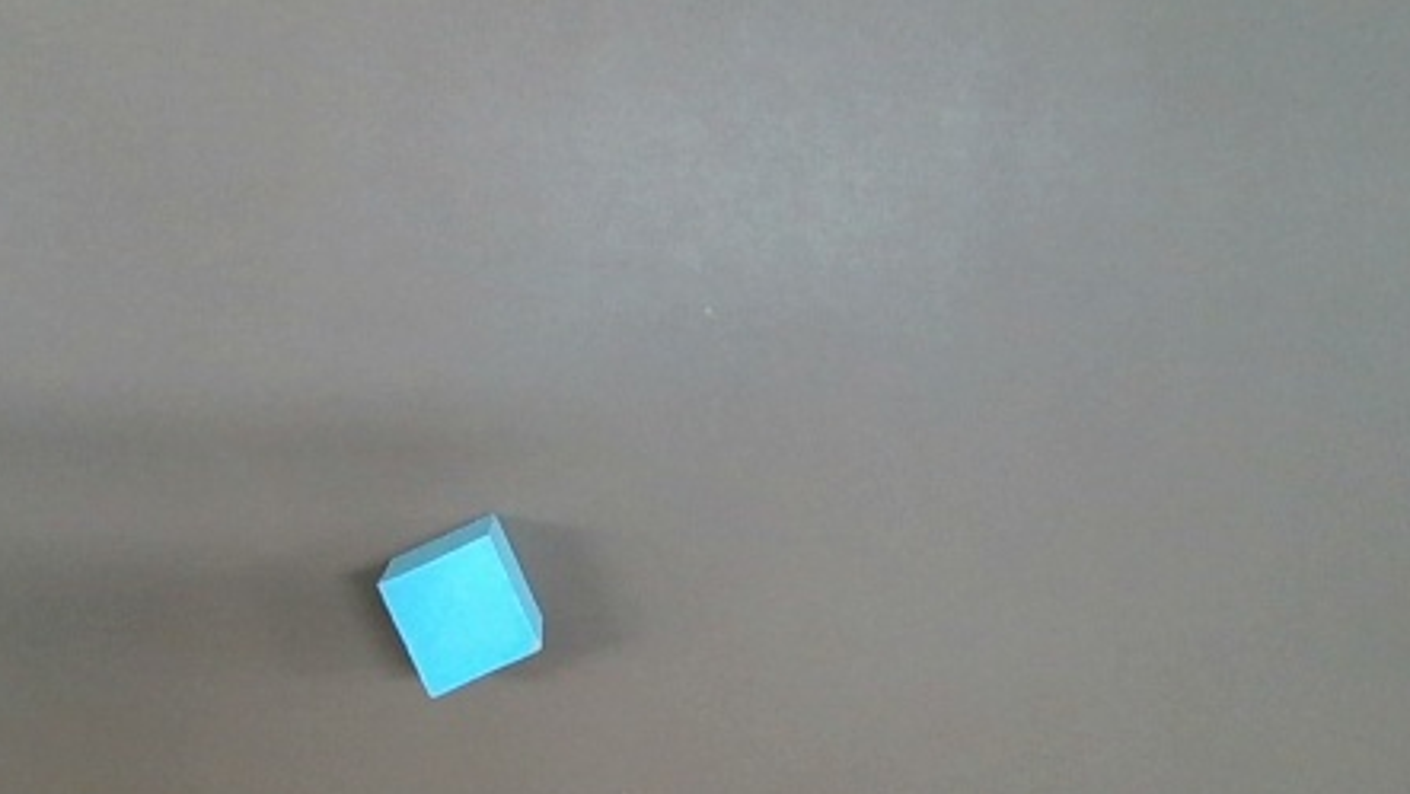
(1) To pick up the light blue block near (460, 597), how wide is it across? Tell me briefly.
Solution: The width of the light blue block near (460, 597) is 6.3 centimeters.
